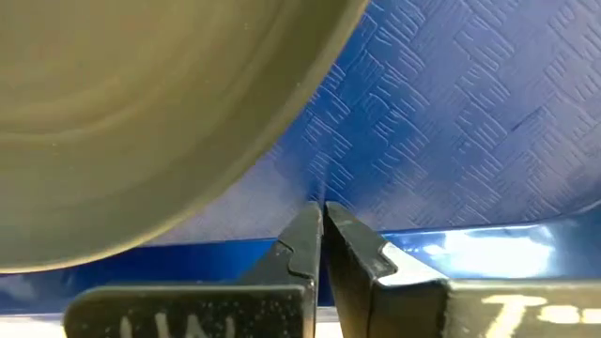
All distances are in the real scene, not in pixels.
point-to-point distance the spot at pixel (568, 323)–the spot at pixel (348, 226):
49 millimetres
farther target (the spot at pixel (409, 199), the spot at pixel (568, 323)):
the spot at pixel (409, 199)
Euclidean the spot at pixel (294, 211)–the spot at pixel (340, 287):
40 millimetres
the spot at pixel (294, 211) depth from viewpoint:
115 millimetres
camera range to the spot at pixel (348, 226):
81 millimetres
